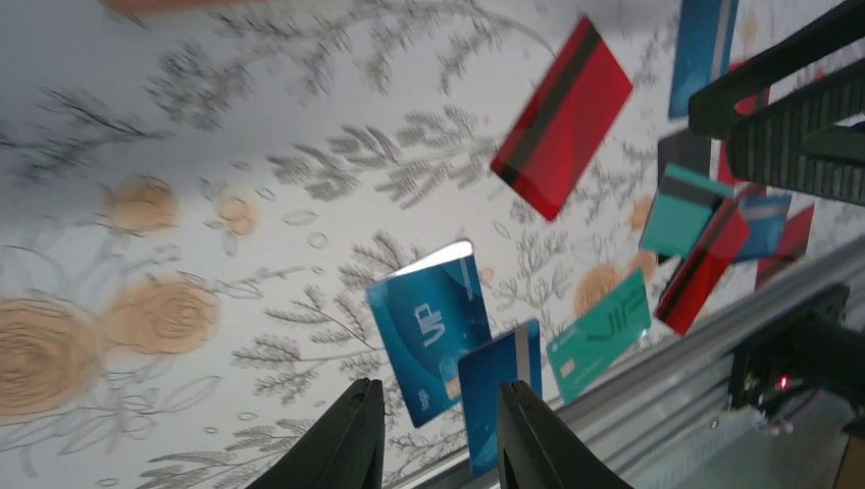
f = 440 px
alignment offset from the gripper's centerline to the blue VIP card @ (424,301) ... 0.01 metres to the left, then 0.04 metres down.
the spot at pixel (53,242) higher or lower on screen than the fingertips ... Higher.
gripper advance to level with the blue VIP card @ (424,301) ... 0.10 metres.
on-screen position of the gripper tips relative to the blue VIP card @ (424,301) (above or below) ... Below.
